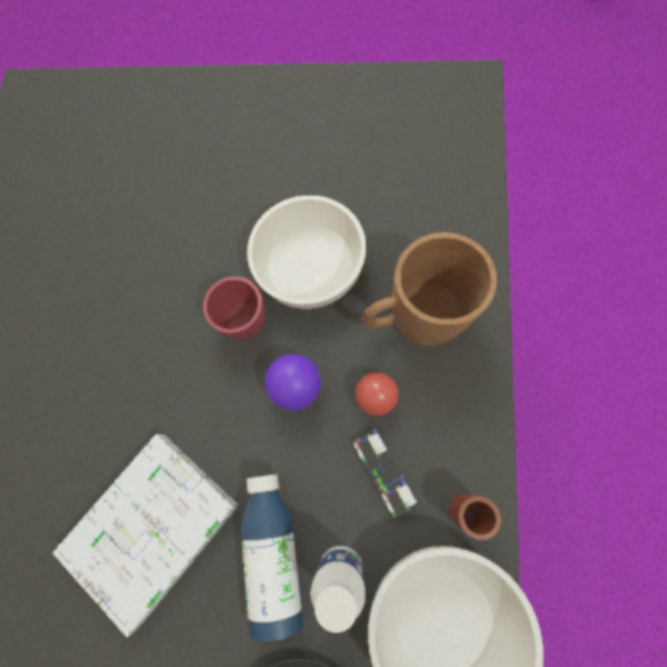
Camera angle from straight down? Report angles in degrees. 16°
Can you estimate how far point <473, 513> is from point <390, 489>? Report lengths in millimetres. 83 mm
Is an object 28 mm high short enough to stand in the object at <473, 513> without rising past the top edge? yes
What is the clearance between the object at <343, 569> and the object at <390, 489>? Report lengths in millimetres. 50 mm
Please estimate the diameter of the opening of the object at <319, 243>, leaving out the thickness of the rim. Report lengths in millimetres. 119 mm
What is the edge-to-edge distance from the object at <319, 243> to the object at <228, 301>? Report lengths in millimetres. 6 mm
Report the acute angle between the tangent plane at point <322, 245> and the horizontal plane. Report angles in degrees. 0°
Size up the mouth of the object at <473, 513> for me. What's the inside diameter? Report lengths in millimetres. 28 mm
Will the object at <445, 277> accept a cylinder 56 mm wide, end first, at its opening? yes
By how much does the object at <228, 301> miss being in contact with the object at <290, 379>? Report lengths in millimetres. 41 mm
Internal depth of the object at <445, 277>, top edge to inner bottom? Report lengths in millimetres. 92 mm
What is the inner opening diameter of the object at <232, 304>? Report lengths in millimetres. 55 mm
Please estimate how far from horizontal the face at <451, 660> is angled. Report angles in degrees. 0°
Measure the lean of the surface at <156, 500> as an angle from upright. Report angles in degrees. 90°
